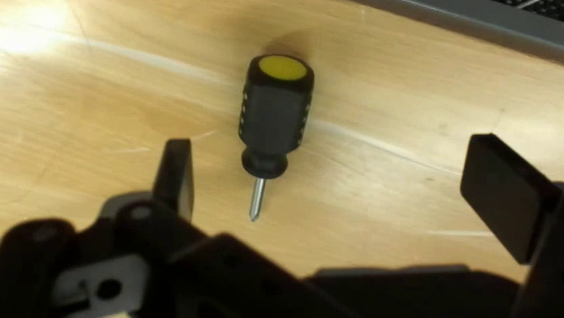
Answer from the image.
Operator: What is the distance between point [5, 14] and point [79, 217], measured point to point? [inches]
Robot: 5.6 inches
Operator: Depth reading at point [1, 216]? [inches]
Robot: 13.4 inches
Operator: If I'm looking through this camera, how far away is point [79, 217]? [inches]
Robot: 13.4 inches
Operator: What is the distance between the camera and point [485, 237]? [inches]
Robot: 13.9 inches
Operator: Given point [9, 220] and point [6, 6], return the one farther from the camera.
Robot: point [9, 220]
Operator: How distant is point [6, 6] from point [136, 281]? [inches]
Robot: 9.2 inches
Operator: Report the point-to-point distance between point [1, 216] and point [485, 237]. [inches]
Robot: 13.3 inches
